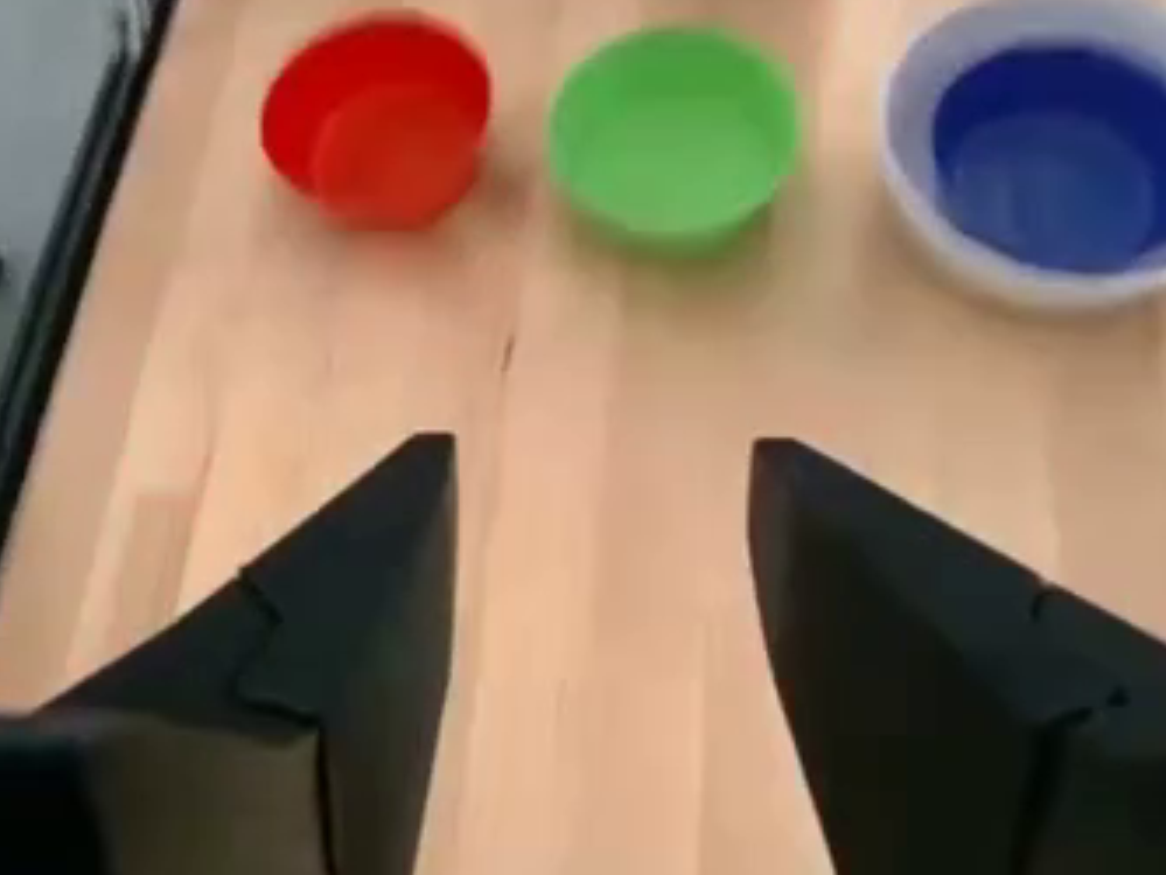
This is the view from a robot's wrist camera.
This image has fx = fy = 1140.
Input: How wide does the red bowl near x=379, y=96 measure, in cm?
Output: 11.4 cm.
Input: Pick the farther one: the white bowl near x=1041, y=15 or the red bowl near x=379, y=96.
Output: The red bowl.
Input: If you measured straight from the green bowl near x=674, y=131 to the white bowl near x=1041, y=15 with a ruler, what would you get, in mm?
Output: 177 mm.
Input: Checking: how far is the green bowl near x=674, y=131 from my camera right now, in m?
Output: 0.576 m.
